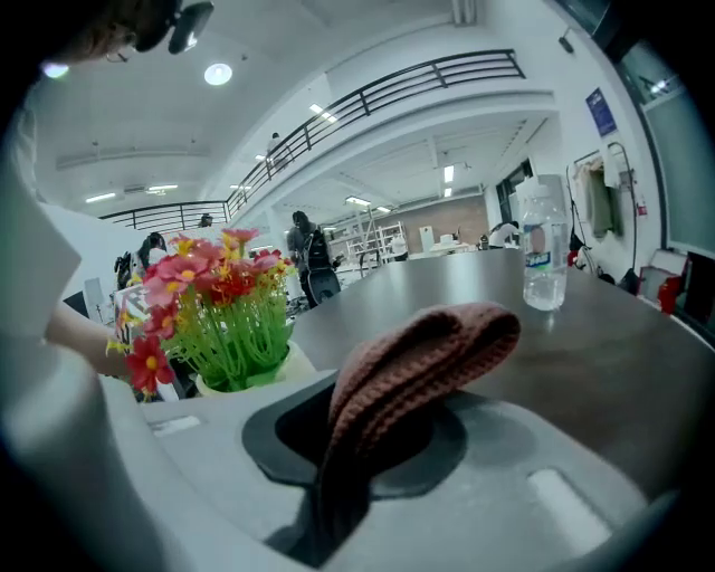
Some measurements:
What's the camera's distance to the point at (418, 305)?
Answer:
38.3 centimeters
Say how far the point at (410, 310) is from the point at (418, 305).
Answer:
2.7 centimeters
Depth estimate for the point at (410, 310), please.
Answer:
37.1 centimeters
